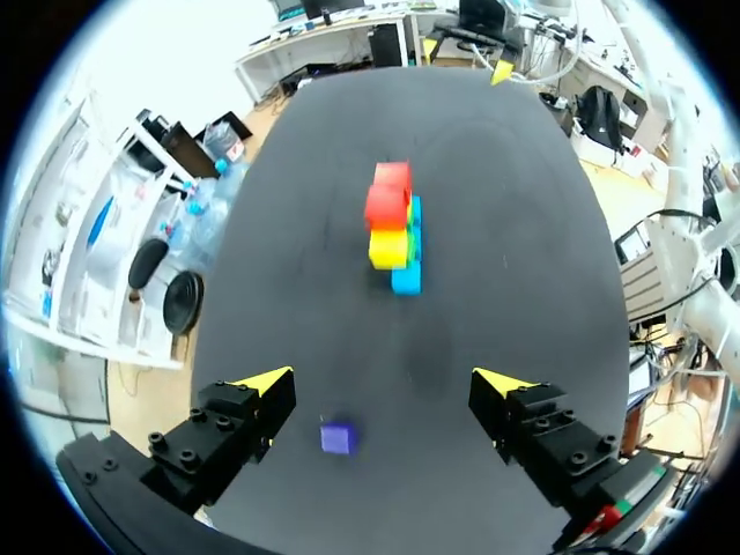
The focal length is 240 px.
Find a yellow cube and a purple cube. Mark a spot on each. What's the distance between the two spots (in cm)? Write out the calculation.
Yellow cube: pixel (389, 245), depth ~ 21.1 cm
Purple cube: pixel (338, 436), depth ~ 21.5 cm
Difference across the image ~ 19.9 cm
Depth difference = 21.5 - 21.1 = 0.4 cm
Distance = sqrt(difference across the image**2 + depth difference**2) = sqrt(19.9**2 + 0.4**2) = 19.9 cm
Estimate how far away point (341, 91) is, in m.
0.48
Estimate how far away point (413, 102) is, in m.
0.42
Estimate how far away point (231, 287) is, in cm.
33.0
